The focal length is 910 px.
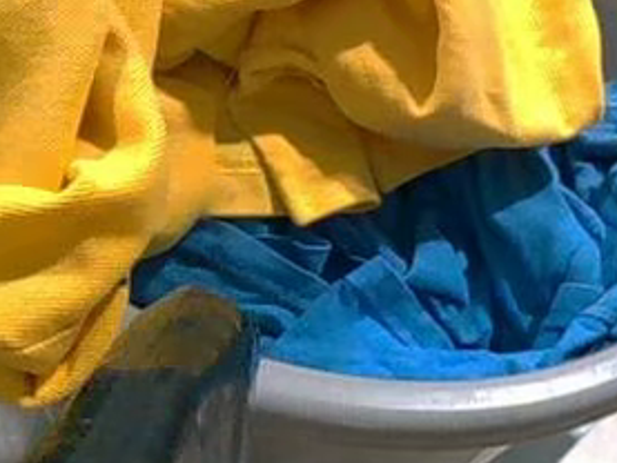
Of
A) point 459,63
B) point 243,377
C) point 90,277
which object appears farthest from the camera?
point 459,63

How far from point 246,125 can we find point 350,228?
5.1cm

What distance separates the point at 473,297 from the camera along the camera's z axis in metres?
0.327

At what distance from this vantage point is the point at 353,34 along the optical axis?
0.941ft

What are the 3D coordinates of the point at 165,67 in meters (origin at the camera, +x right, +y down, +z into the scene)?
(-0.043, -0.049, 0.286)

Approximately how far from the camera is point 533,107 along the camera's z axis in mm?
313

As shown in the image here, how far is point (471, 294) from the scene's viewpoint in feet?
1.073

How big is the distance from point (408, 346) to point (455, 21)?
0.106 metres

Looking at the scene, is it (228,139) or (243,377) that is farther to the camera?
(228,139)

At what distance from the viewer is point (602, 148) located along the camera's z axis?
359 millimetres

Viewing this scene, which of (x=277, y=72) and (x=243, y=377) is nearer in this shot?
(x=243, y=377)

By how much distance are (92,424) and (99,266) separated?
13.3cm

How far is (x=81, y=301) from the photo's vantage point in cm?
19.7

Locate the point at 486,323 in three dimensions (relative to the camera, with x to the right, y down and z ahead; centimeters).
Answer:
(6.5, 3.4, 32.4)

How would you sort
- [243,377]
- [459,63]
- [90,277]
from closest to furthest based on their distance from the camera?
[243,377], [90,277], [459,63]

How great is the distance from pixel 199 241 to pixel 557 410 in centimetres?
12.2

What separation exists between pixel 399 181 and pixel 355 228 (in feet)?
0.077

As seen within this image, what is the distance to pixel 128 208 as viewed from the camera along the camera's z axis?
7.90 inches

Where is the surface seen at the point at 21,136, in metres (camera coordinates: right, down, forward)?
(-0.057, -0.018, 0.189)

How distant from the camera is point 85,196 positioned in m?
0.190

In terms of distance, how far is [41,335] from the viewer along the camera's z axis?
190mm

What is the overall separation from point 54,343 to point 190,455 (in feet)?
0.432
